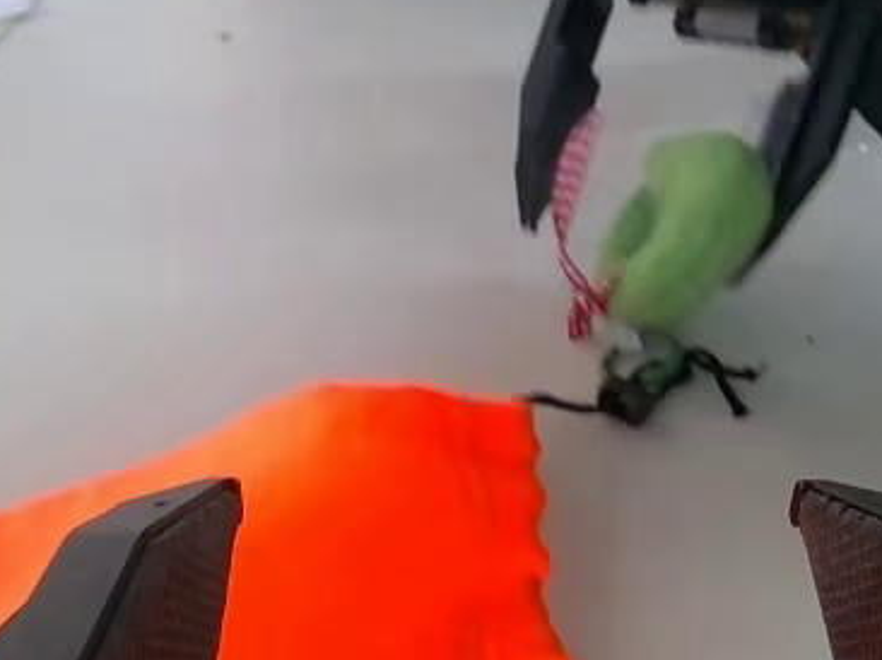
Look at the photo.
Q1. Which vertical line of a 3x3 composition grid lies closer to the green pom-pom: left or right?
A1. right

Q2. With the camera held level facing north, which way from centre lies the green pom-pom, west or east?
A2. east

